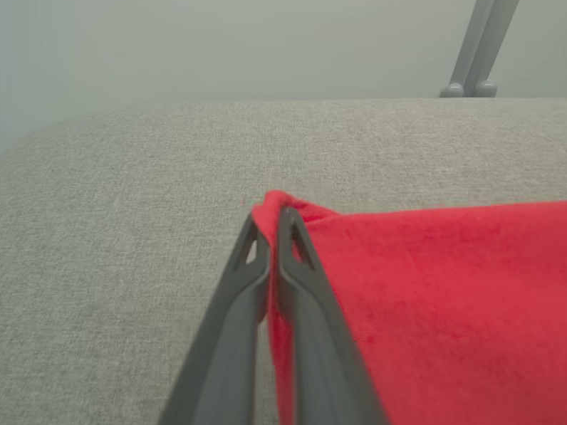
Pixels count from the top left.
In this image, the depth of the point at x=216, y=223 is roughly 20.5 centimeters.
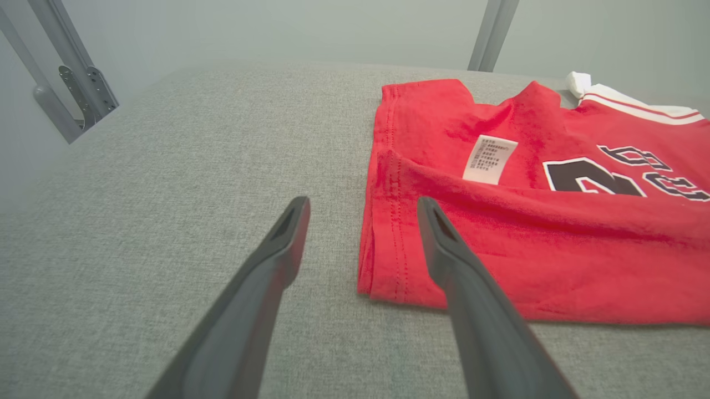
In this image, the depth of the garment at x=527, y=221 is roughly 16.8 centimeters.
